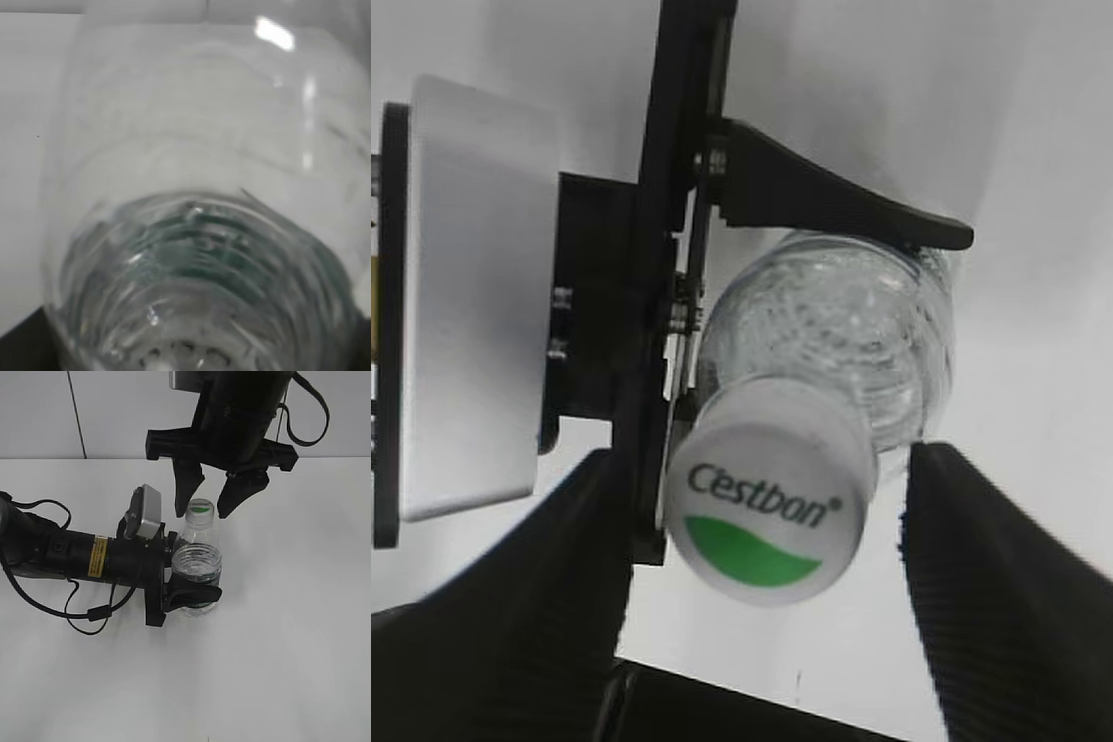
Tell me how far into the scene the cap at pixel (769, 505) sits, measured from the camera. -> 4.4 inches.
